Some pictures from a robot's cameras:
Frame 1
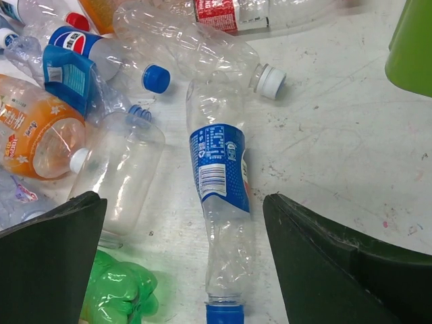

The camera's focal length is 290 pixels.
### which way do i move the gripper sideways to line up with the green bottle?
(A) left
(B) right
A

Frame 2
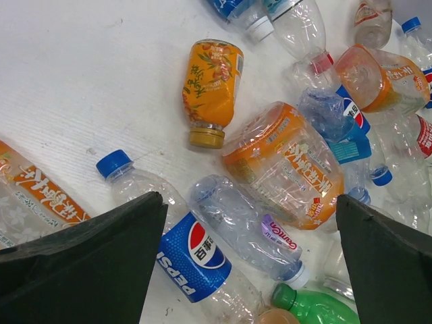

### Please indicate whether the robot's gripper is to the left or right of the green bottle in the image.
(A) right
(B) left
B

